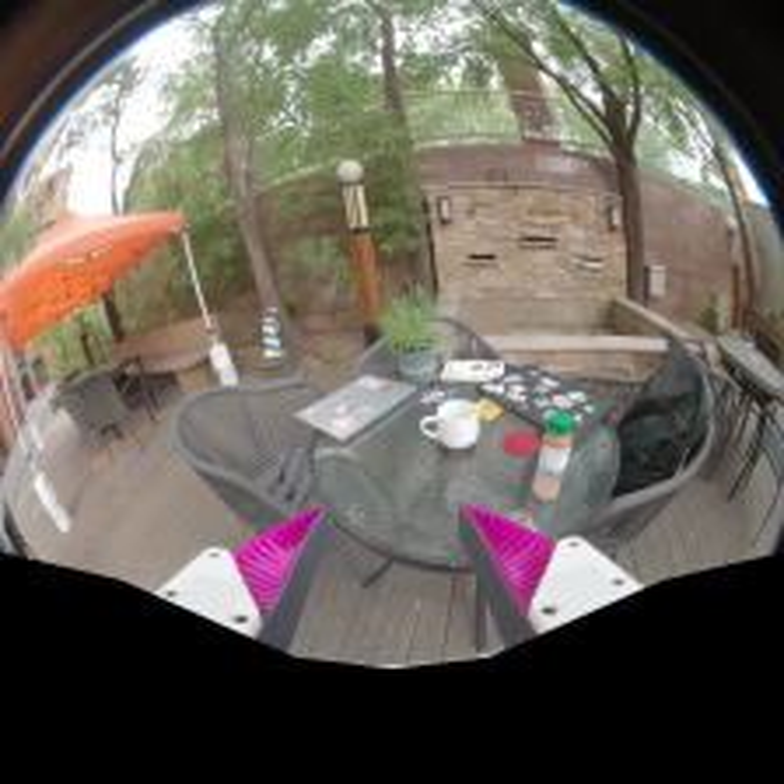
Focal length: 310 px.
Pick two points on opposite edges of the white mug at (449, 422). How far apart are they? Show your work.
Actual size ~ 10.1 cm
Edges: (449, 404), (449, 446)
Size in the image = 446 - 404 = 42 px
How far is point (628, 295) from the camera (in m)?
2.946
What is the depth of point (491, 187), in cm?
285.6
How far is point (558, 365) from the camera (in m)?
1.943
